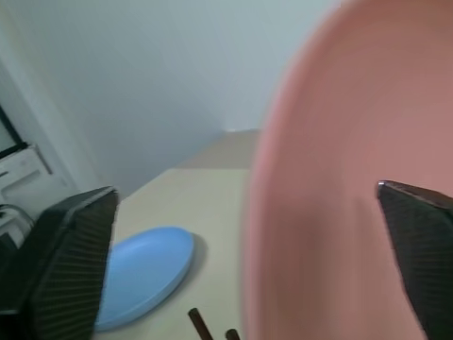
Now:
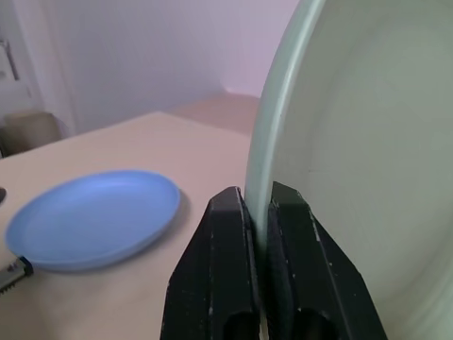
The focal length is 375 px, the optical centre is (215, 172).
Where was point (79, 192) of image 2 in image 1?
[112, 258]
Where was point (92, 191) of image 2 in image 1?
[123, 255]
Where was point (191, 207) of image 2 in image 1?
[207, 245]
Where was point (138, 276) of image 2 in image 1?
[168, 315]
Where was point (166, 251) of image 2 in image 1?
[188, 289]
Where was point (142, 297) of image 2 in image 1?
[174, 332]
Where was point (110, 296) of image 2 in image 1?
[149, 337]
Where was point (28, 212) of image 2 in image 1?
hidden
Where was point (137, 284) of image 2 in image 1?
[168, 323]
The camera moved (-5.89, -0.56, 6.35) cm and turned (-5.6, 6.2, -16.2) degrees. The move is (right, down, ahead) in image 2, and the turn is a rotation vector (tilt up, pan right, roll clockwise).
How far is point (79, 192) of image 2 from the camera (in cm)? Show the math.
In image 1: (112, 258)
Lens distortion: small
Corrected for the turn = (112, 258) rotated by (5.6, -6.2, 16.2) degrees = (54, 185)
Parallax in x = 54 − 79 = -25 px
Pixels from centre = 54 − 215 = -161 px
Depth = (focal length × move right − pixels from centre × move ahead) / parallax = (375 × (-5.89) − (-161) × 6.35) / (-25) = (-2208.75 − (-1022.35)) / (-25) = -1186.4 / (-25) = 47.5 cm
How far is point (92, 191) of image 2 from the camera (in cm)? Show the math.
In image 1: (123, 255)
Lens distortion: small
Corrected for the turn = (123, 255) rotated by (5.6, -6.2, 16.2) degrees = (66, 185)
Parallax in x = 66 − 92 = -26 px
Pixels from centre = 66 − 215 = -149 px
Depth = (focal length × move right − pixels from centre × move ahead) / parallax = (375 × (-5.89) − (-149) × 6.35) / (-26) = (-2208.75 − (-946.15)) / (-26) = -1262.6 / (-26) = 48.6 cm
